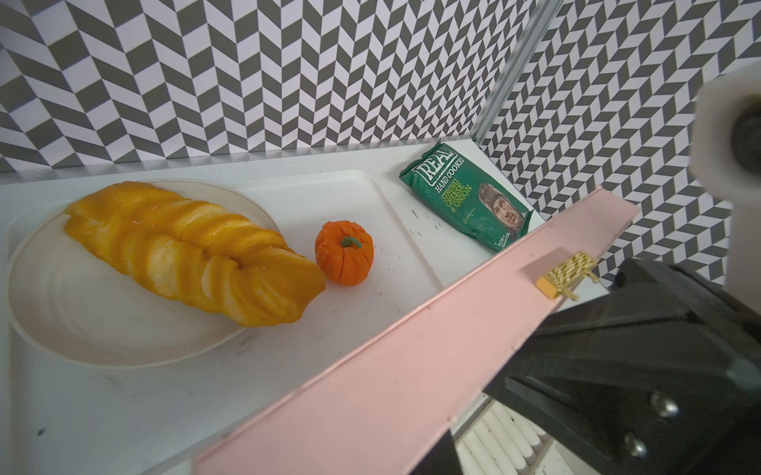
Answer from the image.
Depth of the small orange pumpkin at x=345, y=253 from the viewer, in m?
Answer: approx. 0.310 m
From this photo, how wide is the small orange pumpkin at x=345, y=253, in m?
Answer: approx. 0.070 m
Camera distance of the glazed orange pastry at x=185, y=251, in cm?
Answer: approx. 23.7 cm
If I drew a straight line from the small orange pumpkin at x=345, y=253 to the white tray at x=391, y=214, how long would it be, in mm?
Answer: approx. 152 mm
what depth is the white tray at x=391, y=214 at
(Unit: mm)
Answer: approx. 441 mm
